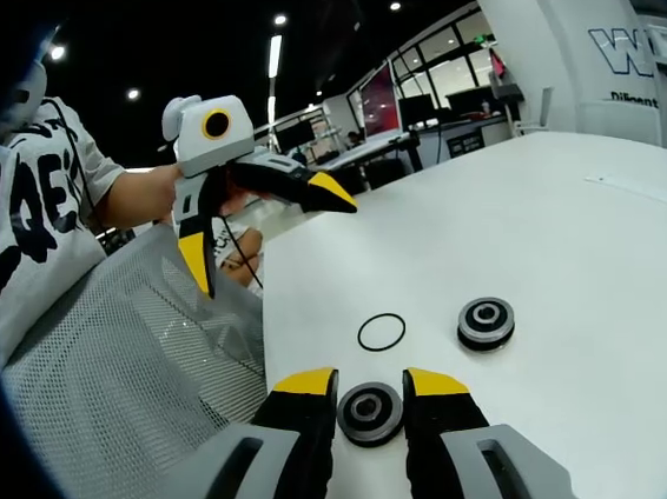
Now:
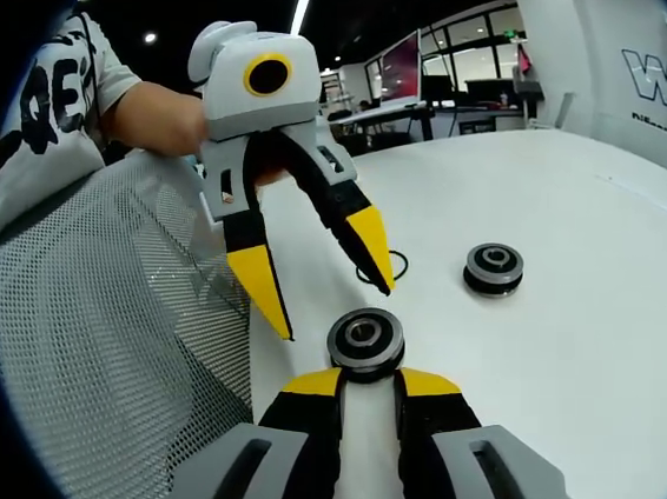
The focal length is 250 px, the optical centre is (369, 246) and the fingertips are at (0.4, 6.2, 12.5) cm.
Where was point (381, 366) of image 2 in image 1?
[384, 435]
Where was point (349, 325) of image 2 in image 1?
[354, 401]
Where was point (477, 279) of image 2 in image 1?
[470, 340]
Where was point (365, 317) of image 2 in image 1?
[367, 392]
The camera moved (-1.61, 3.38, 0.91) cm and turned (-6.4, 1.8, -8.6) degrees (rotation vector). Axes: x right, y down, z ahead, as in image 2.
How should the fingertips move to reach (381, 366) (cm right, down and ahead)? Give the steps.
Same point in image 1: (384, 435)
Lens distortion: too large to triangulate
Estimated depth ≈ 11.3 cm
Right of the camera ≈ 0.6 cm
Down from the camera ≈ 5.9 cm
From the fingertips = (right, down, depth) − fingertips = (0.6, 5.9, 11.3) − (0.4, 6.2, 12.5) = (0.2, -0.3, -1.2) cm
Is that point where the fingertips would close? yes
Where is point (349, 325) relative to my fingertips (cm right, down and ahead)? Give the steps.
Same point in image 1: (354, 401)
Lens distortion: too large to triangulate
Estimated depth ≈ 13.3 cm
Right of the camera = (x − centre x) × depth / focal length = (349 − 369) × 13.3 / 250 = -1.1 cm
Down from the camera = (y − centre y) × depth / focal length = (325 − 246) × 13.3 / 250 = 4.2 cm
From the fingertips = (right, down, depth) − fingertips = (-1.1, 4.2, 13.3) − (0.4, 6.2, 12.5) = (-1.5, -2.0, 0.8) cm
Is that point where the fingertips would close? no
